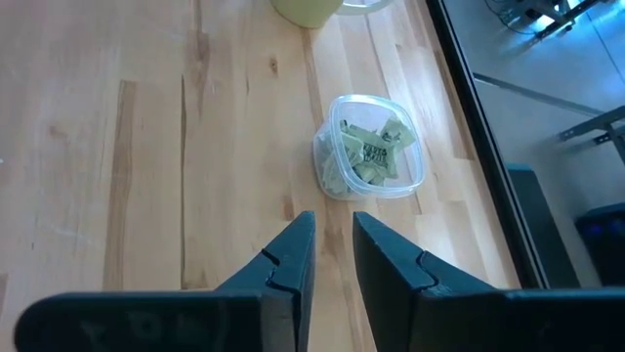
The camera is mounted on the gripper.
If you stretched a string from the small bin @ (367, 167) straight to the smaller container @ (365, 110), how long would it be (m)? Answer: 0.048
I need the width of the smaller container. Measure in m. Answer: 0.092
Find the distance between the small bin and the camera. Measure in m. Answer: 0.262
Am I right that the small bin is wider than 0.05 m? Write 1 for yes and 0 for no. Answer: 1
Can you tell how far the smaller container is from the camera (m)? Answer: 0.268
